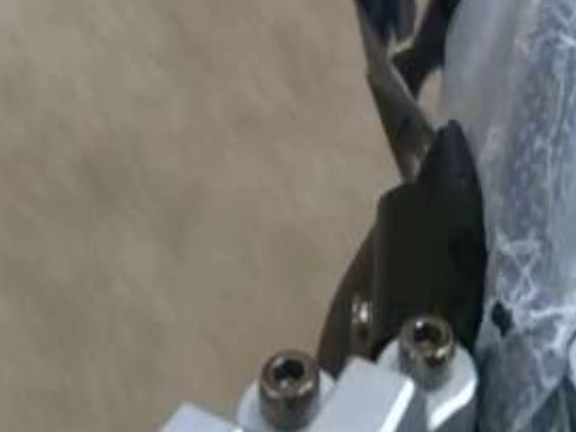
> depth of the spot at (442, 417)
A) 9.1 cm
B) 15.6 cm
A) 9.1 cm
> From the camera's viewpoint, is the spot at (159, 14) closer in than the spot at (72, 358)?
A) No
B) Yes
A) No
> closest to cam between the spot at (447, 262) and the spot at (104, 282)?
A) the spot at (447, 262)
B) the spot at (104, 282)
A) the spot at (447, 262)
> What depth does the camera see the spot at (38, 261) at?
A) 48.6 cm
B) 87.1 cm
A) 48.6 cm
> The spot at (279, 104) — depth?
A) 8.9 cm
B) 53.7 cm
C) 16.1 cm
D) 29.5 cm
B) 53.7 cm
